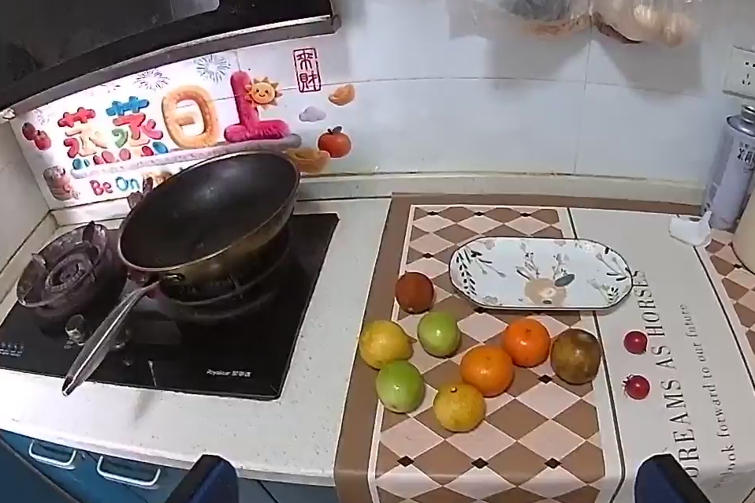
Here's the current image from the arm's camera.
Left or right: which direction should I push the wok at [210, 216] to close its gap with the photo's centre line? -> right
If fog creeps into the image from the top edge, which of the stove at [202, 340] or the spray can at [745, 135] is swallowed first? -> the spray can
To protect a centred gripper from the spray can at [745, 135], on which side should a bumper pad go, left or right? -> right
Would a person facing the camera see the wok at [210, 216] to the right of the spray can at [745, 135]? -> yes
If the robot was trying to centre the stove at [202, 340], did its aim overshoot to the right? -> yes
